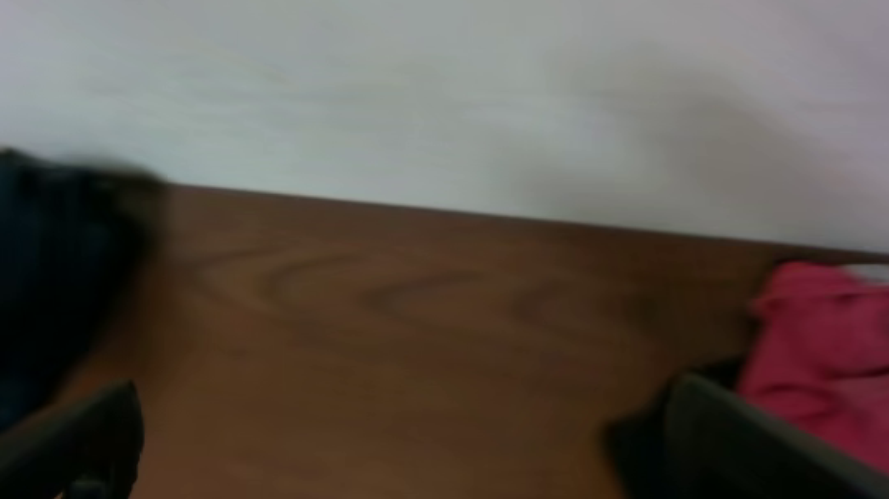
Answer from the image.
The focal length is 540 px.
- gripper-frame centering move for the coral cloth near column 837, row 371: right by 29.7 cm, down by 17.0 cm
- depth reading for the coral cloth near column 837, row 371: 36.0 cm
